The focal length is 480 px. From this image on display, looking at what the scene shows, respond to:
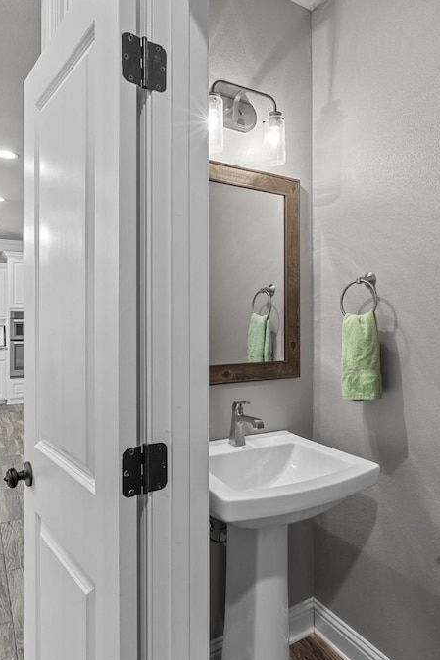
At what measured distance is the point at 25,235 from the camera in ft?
4.51

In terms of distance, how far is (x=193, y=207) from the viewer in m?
0.95

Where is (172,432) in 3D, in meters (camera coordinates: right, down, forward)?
(-0.09, 0.20, 0.94)

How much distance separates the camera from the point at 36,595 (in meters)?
1.34

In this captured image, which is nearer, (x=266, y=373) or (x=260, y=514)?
(x=260, y=514)

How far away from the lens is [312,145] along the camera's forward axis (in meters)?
2.01

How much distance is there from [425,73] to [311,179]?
0.58m

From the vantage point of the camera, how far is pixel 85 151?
98 centimetres

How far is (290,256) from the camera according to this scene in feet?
6.36

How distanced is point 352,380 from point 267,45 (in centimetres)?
134

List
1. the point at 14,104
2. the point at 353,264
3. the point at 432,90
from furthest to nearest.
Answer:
the point at 14,104, the point at 353,264, the point at 432,90

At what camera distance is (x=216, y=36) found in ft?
5.69

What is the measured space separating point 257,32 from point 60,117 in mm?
1105

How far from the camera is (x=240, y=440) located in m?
1.74

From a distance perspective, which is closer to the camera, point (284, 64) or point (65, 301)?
point (65, 301)

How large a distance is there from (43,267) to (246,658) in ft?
4.38

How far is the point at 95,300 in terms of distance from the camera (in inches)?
36.8

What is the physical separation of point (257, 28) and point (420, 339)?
1.33 metres

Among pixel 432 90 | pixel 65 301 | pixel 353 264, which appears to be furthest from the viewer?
pixel 353 264

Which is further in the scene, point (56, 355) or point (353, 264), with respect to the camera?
point (353, 264)

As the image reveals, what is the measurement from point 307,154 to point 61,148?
120cm

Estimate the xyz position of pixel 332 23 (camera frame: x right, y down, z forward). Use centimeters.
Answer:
(45, -123, 190)

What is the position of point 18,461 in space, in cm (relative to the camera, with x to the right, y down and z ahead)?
(-193, 126, 459)
